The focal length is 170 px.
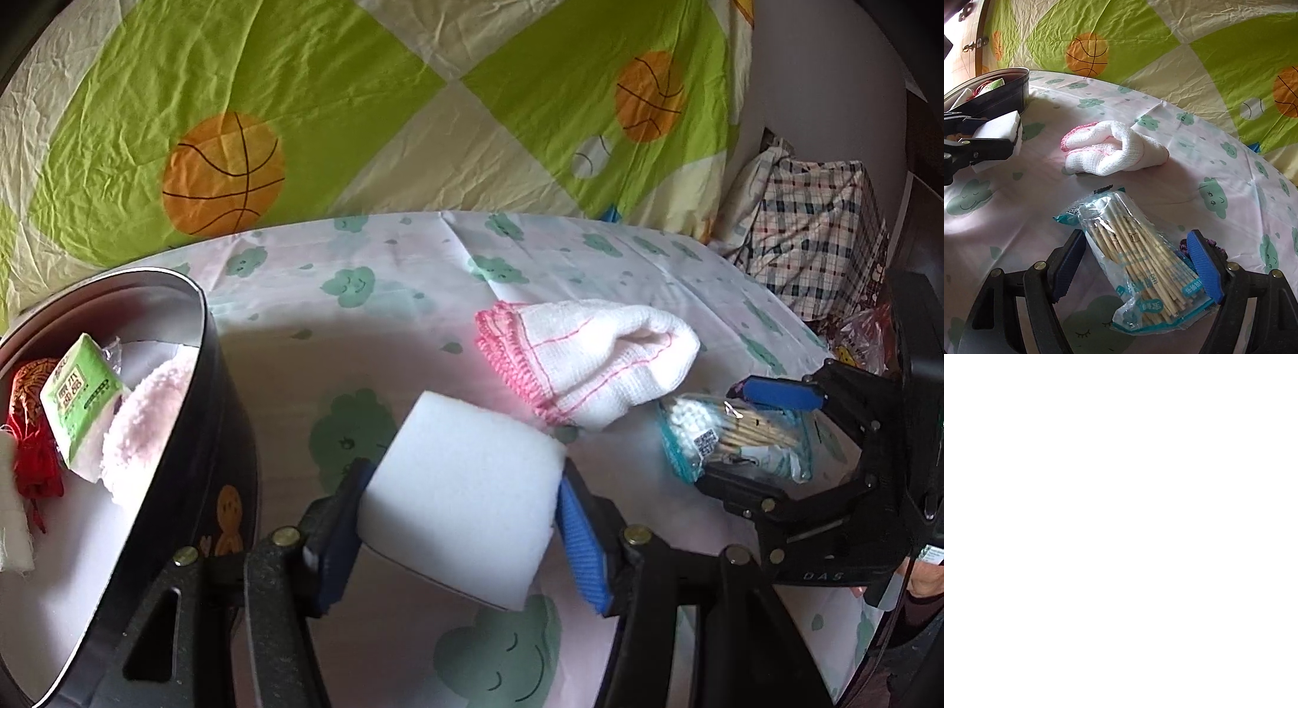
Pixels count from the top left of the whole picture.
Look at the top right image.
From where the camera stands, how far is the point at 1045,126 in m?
0.226

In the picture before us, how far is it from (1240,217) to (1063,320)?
0.216 meters

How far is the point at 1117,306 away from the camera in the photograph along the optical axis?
9.0cm

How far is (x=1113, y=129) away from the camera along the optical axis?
0.127 meters

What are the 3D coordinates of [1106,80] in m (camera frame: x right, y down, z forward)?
(-0.047, -0.277, 0.421)

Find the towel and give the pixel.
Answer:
(1115, 149)

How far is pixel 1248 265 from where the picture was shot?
0.391 feet

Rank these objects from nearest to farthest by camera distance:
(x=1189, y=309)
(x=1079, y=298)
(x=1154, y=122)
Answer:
(x=1189, y=309), (x=1079, y=298), (x=1154, y=122)

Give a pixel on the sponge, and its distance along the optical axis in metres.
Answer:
(997, 128), 0.124 metres

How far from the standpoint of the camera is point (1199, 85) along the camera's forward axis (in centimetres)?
32.6

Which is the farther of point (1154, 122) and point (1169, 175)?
point (1154, 122)

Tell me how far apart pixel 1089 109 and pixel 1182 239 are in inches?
10.18

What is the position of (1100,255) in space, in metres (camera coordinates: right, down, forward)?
(-0.013, 0.047, 0.091)

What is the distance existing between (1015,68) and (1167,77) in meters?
0.371

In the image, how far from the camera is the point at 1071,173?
169mm

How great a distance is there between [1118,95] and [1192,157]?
242 millimetres

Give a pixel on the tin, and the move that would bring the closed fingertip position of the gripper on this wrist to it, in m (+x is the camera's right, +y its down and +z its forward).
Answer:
(1006,92), offset (-0.186, -0.172, 0.057)

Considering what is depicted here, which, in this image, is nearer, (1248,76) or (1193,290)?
(1193,290)

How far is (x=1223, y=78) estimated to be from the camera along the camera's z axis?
0.284 m

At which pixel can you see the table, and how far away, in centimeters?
[1229, 174], 22.6 centimeters

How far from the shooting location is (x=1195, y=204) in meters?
0.169
